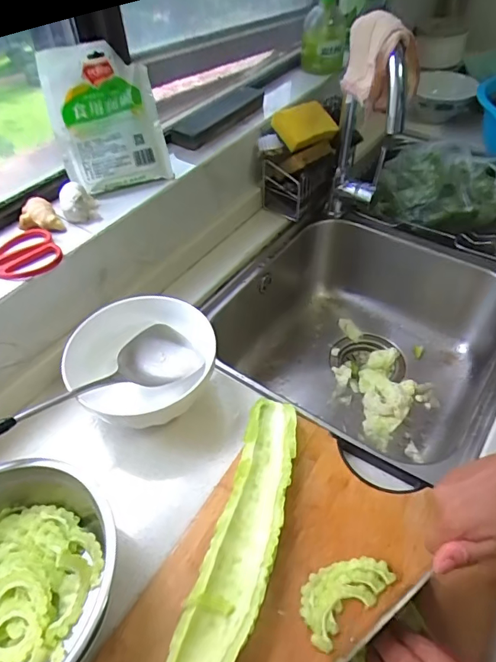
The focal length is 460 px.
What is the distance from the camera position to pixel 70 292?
2.011 feet

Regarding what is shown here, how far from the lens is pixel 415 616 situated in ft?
1.29

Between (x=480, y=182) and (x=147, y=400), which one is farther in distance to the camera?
(x=480, y=182)

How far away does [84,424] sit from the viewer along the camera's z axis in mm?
598

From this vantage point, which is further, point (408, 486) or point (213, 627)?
point (408, 486)

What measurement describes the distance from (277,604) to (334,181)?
694 millimetres

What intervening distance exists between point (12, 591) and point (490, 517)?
41.2 centimetres

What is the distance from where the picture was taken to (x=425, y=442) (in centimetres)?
75.8

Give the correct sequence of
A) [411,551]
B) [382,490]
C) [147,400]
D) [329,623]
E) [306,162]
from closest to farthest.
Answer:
[329,623] < [411,551] < [382,490] < [147,400] < [306,162]

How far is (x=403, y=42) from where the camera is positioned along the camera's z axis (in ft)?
1.77

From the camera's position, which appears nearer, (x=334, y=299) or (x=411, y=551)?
(x=411, y=551)

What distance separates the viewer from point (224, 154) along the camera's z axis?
0.71 meters

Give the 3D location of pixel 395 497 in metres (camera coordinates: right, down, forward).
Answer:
(0.154, 0.174, 0.478)

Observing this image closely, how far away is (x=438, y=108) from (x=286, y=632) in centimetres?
97.8

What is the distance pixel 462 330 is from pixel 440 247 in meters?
0.17

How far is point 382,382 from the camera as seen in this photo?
80.6 cm

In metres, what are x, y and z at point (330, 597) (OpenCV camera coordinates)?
(0.074, 0.238, 0.410)

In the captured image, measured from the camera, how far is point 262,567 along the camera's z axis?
16.16 inches

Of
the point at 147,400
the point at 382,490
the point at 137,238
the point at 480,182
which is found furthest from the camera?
the point at 480,182

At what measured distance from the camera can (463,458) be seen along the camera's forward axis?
552mm

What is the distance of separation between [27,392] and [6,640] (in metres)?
0.28

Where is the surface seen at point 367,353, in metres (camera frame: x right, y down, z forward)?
(0.236, 0.044, 0.905)

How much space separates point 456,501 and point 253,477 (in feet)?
0.65
